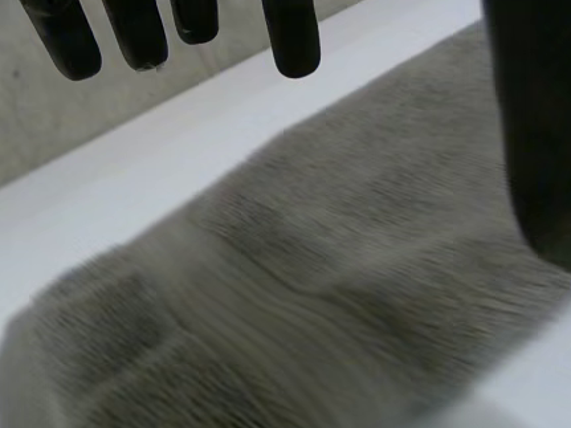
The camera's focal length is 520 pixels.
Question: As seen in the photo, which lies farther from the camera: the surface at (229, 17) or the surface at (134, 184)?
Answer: The surface at (229, 17)

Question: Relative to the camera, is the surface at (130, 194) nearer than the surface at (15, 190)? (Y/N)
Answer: Y

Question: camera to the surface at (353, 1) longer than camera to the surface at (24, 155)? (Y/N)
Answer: Y

